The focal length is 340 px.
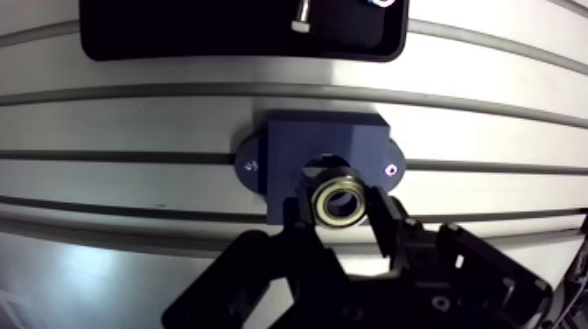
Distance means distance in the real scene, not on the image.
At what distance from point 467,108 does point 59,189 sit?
33.6 centimetres

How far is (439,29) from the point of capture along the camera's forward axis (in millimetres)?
195

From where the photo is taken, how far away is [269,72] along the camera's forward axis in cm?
20.5

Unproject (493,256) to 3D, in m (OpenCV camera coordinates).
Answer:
(0.082, 0.034, 0.108)

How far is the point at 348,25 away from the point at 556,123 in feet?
0.690

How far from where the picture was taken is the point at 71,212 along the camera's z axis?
0.836 ft

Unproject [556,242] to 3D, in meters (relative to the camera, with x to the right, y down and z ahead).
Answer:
(0.300, 0.081, 0.267)

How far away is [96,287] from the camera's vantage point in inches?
11.01

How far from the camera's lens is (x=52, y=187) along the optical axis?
0.242 metres

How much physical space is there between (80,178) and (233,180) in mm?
128

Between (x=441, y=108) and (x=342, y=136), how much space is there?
0.083 m

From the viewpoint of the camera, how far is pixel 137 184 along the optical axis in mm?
241

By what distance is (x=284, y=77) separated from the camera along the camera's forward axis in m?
0.207

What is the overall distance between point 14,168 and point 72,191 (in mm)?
69

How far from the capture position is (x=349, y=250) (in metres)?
0.269

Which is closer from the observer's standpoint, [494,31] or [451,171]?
[494,31]

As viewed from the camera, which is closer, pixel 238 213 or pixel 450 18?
pixel 450 18

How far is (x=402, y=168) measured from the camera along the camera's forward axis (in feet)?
0.743

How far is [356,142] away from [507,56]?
13.7 centimetres

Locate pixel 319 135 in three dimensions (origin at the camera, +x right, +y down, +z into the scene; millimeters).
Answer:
(23, -19, 199)

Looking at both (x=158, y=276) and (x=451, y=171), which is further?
(x=158, y=276)
